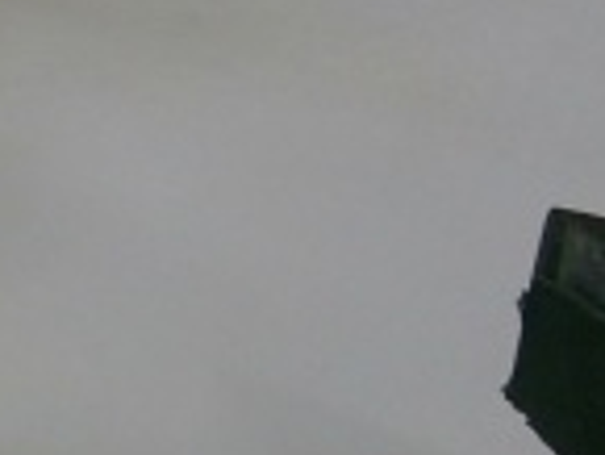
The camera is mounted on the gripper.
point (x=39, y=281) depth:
21.0 cm
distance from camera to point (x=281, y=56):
29.0 cm
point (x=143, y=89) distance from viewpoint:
27.3 cm
